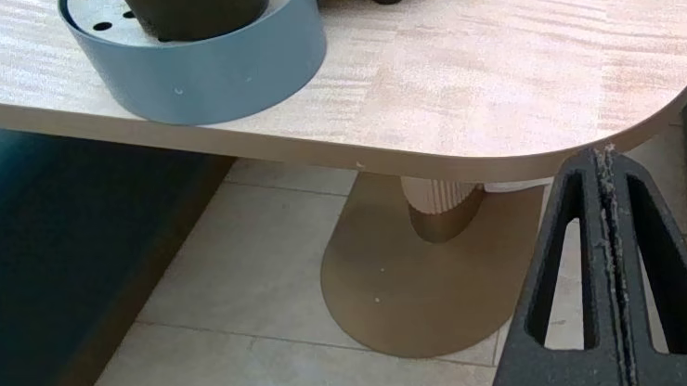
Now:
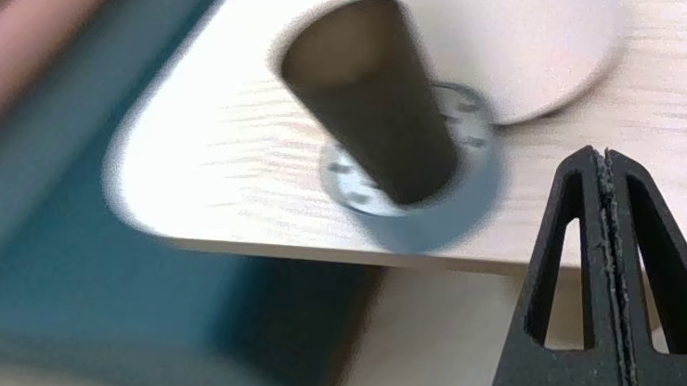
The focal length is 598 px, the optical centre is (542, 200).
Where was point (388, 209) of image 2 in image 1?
[142, 41]
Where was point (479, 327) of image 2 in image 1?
[280, 329]
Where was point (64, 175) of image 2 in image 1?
out of view
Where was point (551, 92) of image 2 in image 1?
out of view
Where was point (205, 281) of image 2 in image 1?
out of view
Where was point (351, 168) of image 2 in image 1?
out of view
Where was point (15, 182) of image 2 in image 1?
out of view
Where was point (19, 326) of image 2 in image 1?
out of view
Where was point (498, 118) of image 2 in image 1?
out of view
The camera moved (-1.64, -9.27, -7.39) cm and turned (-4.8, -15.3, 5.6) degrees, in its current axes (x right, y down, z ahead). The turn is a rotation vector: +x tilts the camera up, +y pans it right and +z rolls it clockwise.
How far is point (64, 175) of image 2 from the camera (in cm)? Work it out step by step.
Same point in image 1: out of view, so can't triangulate
Estimated depth ≈ 113.8 cm
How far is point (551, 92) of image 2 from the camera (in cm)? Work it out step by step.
Same point in image 1: out of view, so can't triangulate
Estimated depth ≈ 44.8 cm
